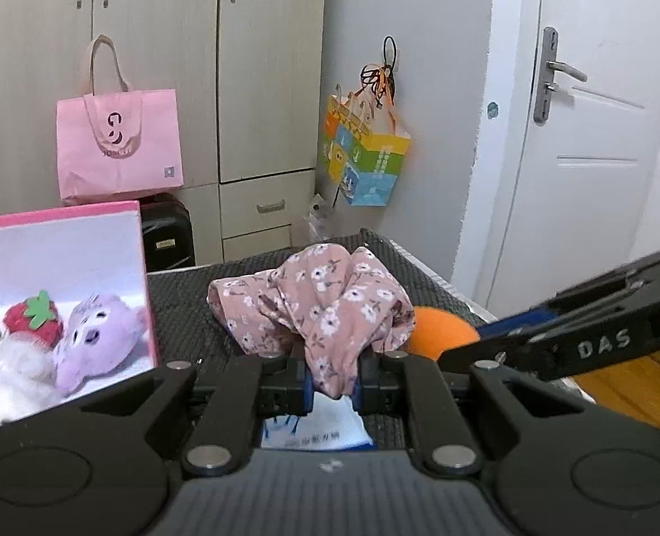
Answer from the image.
Give a pixel on a strawberry plush, and its distance along the optical axis in centimetres.
(35, 318), 30.9cm

Depth to the spot at (218, 94), please. In centimetres, please. Number only.
107.8

Tell me the distance from the camera to the white plush. In centimetres, please. Number only.
20.7

